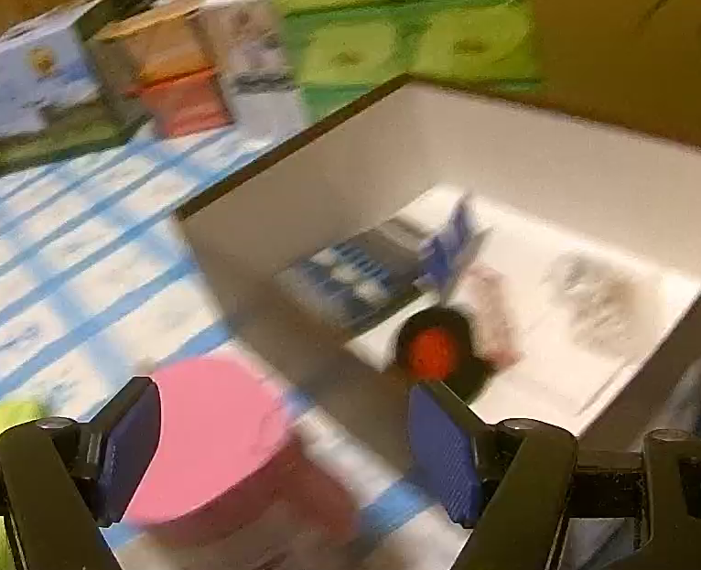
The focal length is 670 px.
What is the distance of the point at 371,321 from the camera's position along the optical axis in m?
0.508

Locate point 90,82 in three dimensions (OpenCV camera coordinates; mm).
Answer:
(-372, -289, 904)

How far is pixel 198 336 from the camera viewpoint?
563 millimetres

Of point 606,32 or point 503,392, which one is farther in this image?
point 606,32

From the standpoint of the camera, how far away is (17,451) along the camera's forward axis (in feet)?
0.277

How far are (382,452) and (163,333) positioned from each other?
0.867 feet

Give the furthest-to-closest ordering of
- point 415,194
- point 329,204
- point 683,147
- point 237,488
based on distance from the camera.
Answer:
1. point 415,194
2. point 329,204
3. point 683,147
4. point 237,488

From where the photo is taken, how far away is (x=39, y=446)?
0.087 metres

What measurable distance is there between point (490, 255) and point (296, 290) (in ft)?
0.515

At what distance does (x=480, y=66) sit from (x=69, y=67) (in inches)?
24.13

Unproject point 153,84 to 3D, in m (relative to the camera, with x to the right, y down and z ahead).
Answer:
(-0.268, -0.273, 0.881)

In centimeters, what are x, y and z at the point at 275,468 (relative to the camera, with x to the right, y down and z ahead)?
(-2.9, 7.5, 27.1)

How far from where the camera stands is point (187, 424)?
29.3 centimetres

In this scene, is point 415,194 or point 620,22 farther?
point 415,194

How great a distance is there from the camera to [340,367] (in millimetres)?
354

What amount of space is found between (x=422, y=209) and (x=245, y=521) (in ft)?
1.312

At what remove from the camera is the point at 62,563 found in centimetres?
6.1

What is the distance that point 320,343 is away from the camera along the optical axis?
359 millimetres

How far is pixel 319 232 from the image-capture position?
0.579 meters

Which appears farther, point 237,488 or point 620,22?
point 620,22

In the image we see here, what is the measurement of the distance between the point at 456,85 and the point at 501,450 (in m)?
0.483

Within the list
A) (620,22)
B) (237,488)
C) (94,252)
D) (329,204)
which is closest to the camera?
(237,488)

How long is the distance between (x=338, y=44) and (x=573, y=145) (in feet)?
0.942
